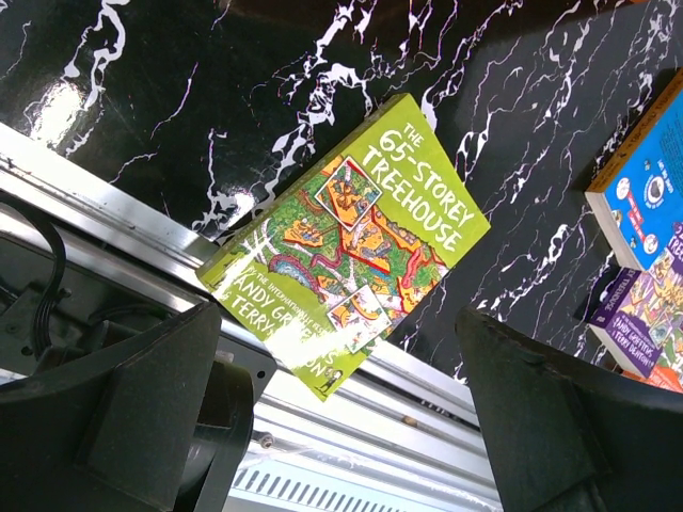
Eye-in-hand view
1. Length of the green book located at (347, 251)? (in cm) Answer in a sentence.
The overall length of the green book located at (347, 251) works out to 19.5 cm.
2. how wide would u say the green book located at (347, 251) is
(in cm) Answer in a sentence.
The green book located at (347, 251) is approximately 13.4 cm in width.
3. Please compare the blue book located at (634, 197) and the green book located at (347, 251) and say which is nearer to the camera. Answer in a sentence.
Out of the blue book located at (634, 197) and the green book located at (347, 251), closest to the camera is the green book.
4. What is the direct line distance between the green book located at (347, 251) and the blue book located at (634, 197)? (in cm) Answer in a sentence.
Measured in 3D, the distance from the green book located at (347, 251) to the blue book located at (634, 197) is 35.6 cm.
